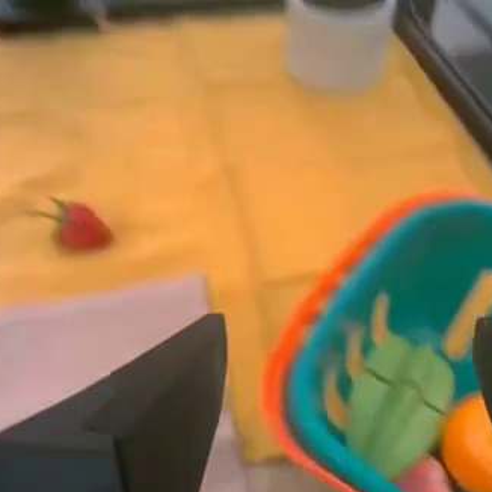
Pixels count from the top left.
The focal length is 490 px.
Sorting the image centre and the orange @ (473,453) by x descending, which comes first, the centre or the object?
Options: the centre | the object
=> the object
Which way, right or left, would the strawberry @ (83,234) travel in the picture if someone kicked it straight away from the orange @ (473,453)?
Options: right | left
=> left
